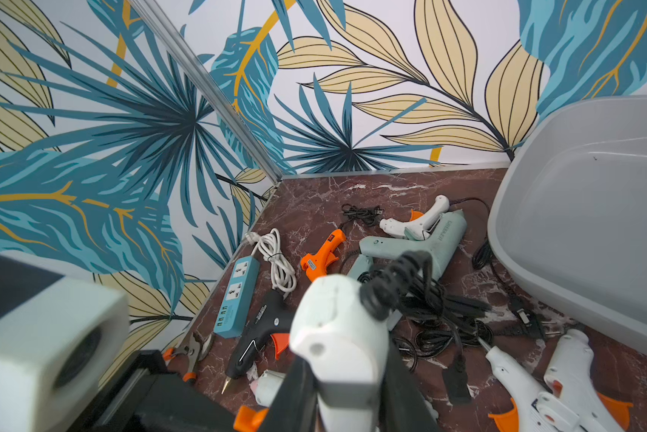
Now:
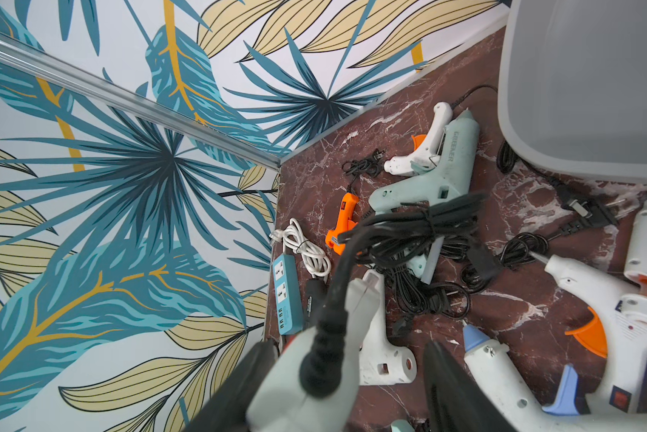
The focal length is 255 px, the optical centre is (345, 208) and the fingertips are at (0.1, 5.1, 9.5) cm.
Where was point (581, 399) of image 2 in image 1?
out of view
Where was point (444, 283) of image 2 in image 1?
[399, 338]
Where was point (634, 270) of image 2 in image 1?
[552, 376]
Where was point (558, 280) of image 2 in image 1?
[494, 367]
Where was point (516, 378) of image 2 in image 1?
out of view
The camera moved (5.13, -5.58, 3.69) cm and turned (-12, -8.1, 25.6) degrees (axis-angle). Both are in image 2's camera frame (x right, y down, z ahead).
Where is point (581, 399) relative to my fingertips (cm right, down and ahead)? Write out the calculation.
Match in image 1: out of view, so can't triangulate
Estimated depth ≈ 22.6 cm
Right of the camera ≈ 20.9 cm
Down from the camera ≈ 15.8 cm
Offset = (right, down, depth) − fingertips = (20.9, 15.8, 22.6) − (0.1, 5.1, 9.5) = (20.8, 10.7, 13.1) cm
Between the fingers? no
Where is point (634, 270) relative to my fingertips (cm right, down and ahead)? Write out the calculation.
Match in image 1: (552, 376)
Lens distortion: small, but non-square pixels can throw off triangulation
Estimated depth ≈ 21.1 cm
Right of the camera ≈ 24.0 cm
Down from the camera ≈ 4.8 cm
Offset = (right, down, depth) − fingertips = (24.0, 4.8, 21.1) − (0.1, 5.1, 9.5) = (23.9, -0.3, 11.6) cm
Between the fingers? no
